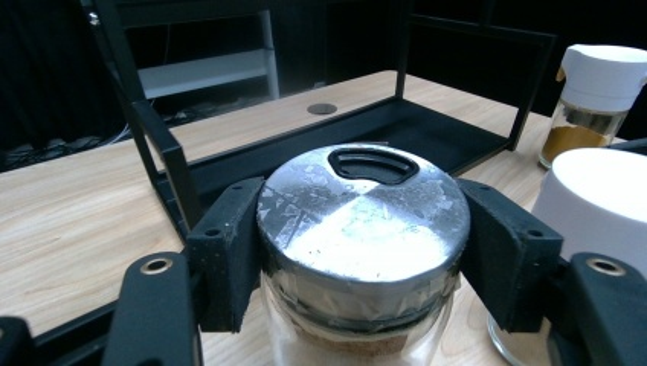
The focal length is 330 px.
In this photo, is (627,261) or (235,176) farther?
(235,176)

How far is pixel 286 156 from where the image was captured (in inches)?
15.25

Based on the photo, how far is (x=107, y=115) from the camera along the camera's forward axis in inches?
72.60

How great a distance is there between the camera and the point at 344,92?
59.7 cm

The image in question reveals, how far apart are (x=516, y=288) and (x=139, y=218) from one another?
32.9cm

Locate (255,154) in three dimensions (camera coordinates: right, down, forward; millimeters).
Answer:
(-80, -34, 392)

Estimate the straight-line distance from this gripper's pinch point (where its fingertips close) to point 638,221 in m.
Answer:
0.100

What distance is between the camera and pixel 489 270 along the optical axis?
3.11 inches

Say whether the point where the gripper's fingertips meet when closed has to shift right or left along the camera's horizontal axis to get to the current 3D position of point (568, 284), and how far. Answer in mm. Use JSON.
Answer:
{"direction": "right", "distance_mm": 38}

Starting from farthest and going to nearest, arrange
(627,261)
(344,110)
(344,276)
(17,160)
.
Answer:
(17,160) > (344,110) > (627,261) > (344,276)

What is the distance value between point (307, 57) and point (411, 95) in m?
1.860

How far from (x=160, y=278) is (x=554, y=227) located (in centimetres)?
15.1

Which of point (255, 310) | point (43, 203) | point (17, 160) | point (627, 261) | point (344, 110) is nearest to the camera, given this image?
point (627, 261)

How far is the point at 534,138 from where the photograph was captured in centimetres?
43.6

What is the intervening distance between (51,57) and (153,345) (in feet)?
7.039

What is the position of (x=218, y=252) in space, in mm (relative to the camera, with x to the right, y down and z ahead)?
(-22, 14, 69)

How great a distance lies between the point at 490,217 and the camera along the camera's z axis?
0.078m

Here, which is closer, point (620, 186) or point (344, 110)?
point (620, 186)

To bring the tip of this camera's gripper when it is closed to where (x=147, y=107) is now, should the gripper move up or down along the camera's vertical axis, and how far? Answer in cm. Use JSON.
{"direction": "up", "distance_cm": 5.2}

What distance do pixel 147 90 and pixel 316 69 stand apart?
1.136 meters

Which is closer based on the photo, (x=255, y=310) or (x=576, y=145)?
(x=255, y=310)

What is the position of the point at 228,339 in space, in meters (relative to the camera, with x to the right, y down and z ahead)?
(-0.065, 0.106, 0.225)

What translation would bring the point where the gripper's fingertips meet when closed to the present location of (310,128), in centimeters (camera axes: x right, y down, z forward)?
(-2.7, -8.0, 32.9)

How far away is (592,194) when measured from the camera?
0.411 ft

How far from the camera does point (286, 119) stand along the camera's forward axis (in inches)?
19.80

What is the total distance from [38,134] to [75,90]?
0.299 meters

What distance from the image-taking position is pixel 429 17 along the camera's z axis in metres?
0.441
